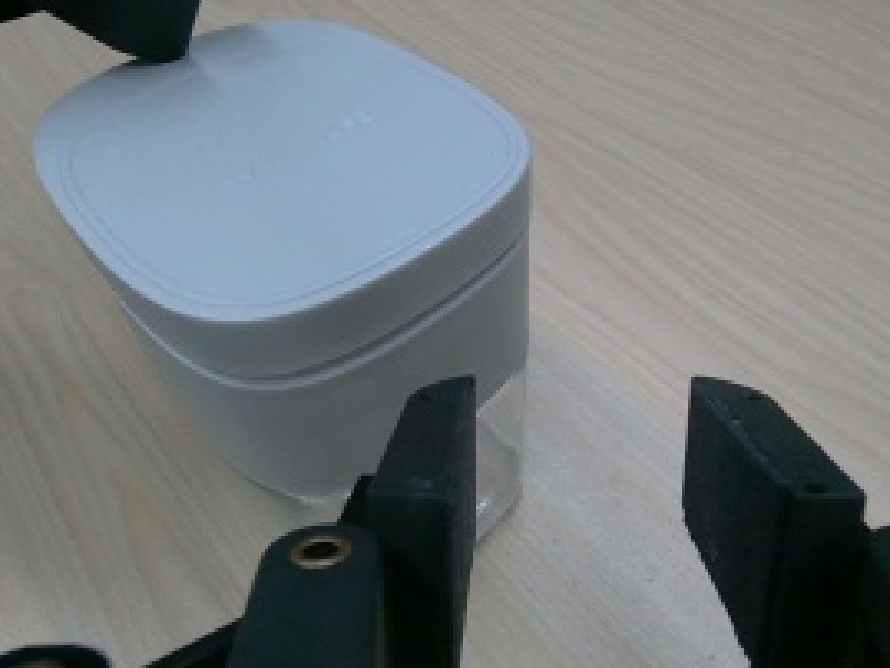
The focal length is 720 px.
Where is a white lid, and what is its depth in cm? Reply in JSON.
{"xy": [286, 173], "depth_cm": 12.3}
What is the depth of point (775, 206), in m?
0.298
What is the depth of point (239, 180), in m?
0.122
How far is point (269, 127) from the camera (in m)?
0.131
